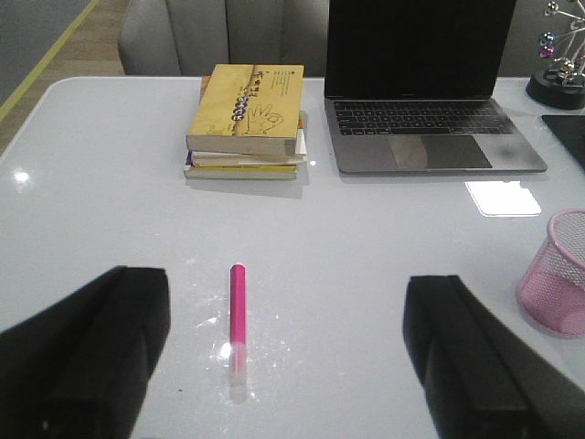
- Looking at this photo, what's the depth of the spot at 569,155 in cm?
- Roughly 69.5 cm.
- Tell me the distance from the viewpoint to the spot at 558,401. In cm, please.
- Roughly 6.7 cm.
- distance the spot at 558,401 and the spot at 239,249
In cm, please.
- Roughly 47.0 cm.
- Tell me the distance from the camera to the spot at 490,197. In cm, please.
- Roughly 61.0 cm.
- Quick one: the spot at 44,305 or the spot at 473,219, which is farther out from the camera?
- The spot at 473,219.
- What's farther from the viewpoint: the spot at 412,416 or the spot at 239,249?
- The spot at 239,249.
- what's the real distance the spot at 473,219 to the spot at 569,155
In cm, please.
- Roughly 24.4 cm.
